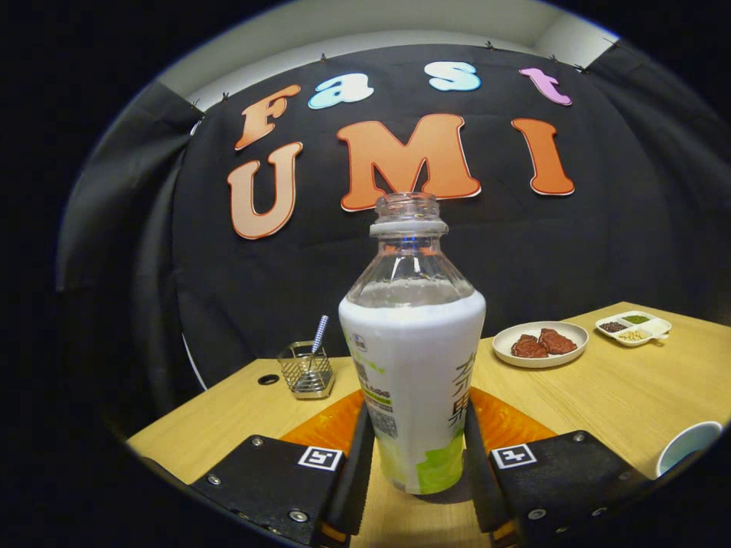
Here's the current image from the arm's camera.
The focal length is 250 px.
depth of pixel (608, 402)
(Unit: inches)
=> ~5.1in
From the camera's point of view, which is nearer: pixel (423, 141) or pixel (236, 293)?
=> Pixel (423, 141)
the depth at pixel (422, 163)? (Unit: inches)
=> ~21.7in
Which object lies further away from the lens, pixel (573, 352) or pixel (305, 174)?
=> Pixel (305, 174)
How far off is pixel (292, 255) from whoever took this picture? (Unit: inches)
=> ~24.8in
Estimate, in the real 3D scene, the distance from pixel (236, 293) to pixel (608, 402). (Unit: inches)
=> ~33.3in
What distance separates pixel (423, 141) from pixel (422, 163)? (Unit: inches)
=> ~3.1in
